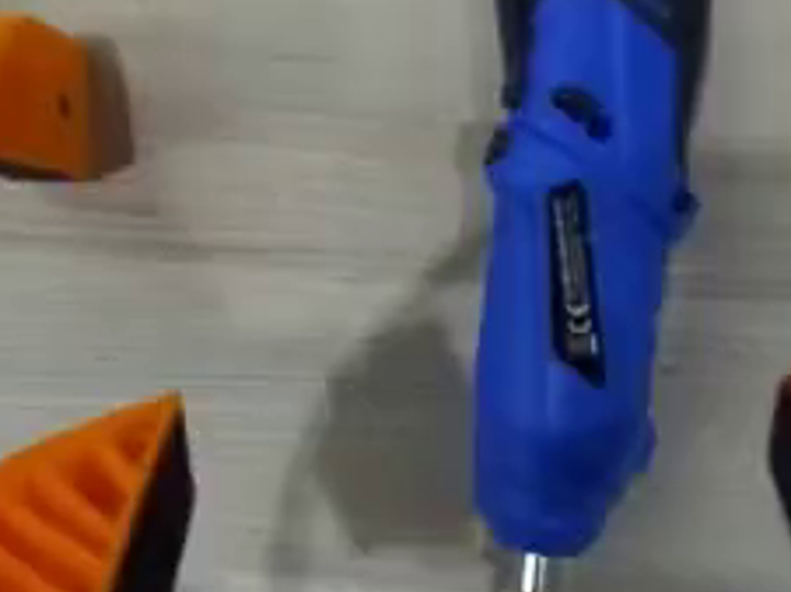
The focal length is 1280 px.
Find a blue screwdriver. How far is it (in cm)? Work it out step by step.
Pixel: (603, 12)
Opposite edges: (495, 196), (695, 206)
Size in pixels = √((695 − 495)² + (206 − 196)²) = 200 px
True size ≈ 5.4 cm
Depth = focal length × true size ÷ size in pixels = 1280 × 5.4 ÷ 200 = 34.6 cm
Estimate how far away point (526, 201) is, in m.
0.324
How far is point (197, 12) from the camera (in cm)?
36.6
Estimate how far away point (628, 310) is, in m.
0.325
